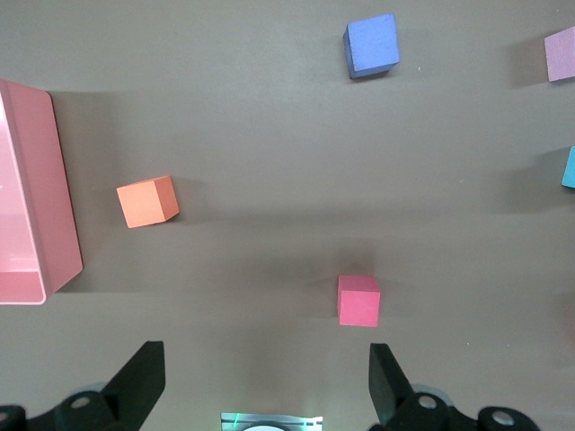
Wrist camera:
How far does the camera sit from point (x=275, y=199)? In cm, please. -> 55.8 centimeters.
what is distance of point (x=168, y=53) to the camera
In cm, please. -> 51.3 centimeters.
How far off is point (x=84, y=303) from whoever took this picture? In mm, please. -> 628 millimeters.
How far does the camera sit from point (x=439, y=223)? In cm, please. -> 55.0 centimeters.
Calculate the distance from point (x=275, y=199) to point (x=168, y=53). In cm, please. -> 27.0 centimeters.
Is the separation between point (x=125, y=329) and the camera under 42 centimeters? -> No.
